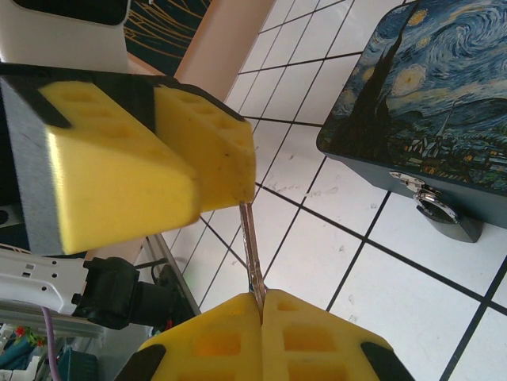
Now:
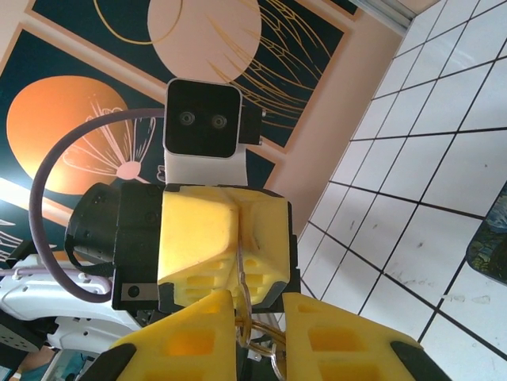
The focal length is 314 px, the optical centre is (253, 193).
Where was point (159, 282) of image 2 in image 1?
moved
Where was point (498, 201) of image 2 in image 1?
[341, 95]
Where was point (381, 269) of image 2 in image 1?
[260, 183]
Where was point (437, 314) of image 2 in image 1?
[301, 209]
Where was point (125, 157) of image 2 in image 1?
out of view
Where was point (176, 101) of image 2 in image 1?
moved
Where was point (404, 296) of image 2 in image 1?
[277, 201]
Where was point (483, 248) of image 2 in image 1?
[328, 133]
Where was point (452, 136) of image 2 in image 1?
[321, 62]
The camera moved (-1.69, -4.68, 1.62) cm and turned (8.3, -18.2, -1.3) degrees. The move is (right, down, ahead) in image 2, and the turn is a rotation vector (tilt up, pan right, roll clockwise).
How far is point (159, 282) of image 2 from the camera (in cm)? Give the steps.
Match in image 1: it moved, so can't triangulate
Depth ≈ 11.0 cm
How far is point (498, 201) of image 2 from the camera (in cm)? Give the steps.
Match in image 1: (341, 95)
Lens distortion: small
With the camera's turn undone = (341, 95) rotated by (-8.3, 18.2, 1.3) degrees = (460, 136)
Disparity in y = 136 - 201 = -65 px
Pixels from centre = 136 - 193 = -57 px
Depth = (focal length × move down - pixels from centre × move ahead) / disparity = (314 × (-4.68) - (-57) × 1.62) / (-65) = (-1469.52 - (-92.34)) / (-65) = -1377.18 / (-65) = 21.2 cm
